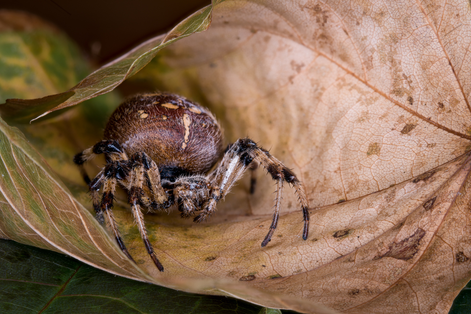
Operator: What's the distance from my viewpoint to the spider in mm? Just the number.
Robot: 45
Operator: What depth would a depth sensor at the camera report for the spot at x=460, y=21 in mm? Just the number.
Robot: 35
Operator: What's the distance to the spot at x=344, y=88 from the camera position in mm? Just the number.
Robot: 42
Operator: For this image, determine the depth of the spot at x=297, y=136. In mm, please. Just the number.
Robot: 45
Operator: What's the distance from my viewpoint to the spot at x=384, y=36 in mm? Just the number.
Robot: 39
